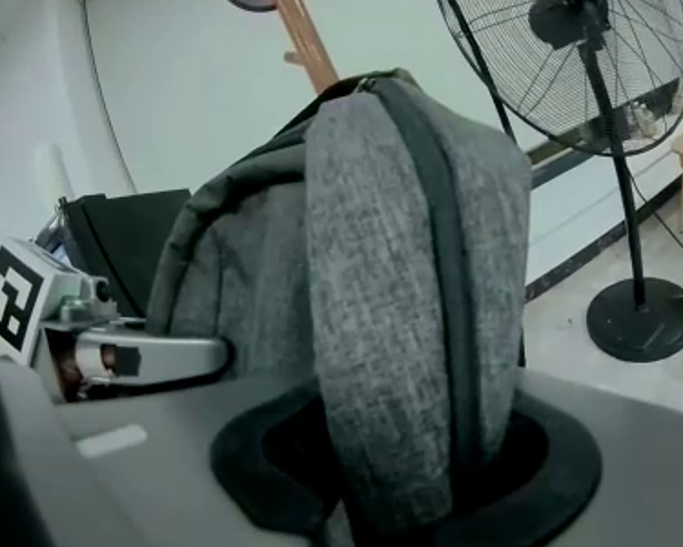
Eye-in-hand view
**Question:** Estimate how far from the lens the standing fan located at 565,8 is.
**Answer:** 30.2 cm

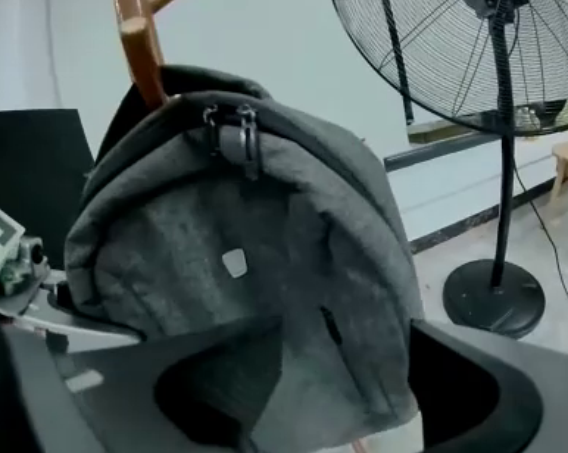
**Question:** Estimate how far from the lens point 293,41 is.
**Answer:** 82.7 cm

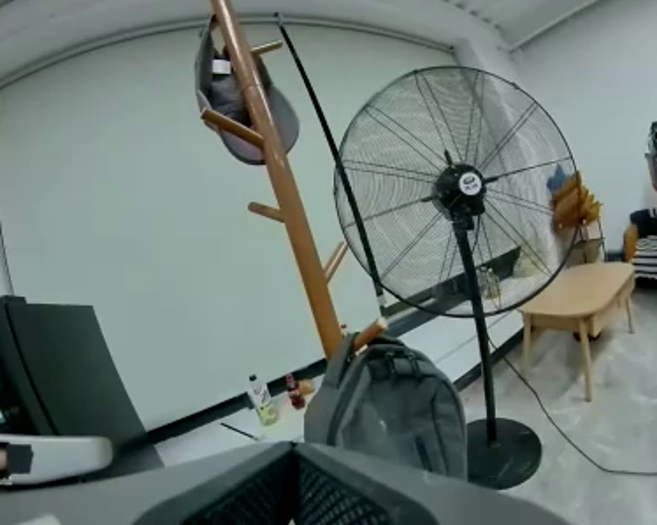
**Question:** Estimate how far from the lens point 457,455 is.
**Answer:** 35.1 cm

